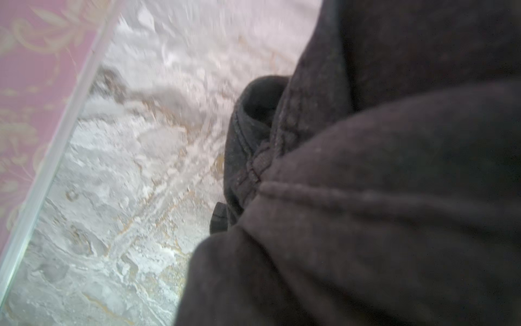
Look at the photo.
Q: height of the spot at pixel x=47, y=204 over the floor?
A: It's 0.0 cm up.
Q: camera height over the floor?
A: The camera is at 22.8 cm.
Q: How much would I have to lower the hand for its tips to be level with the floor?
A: I'd estimate 12.7 cm.
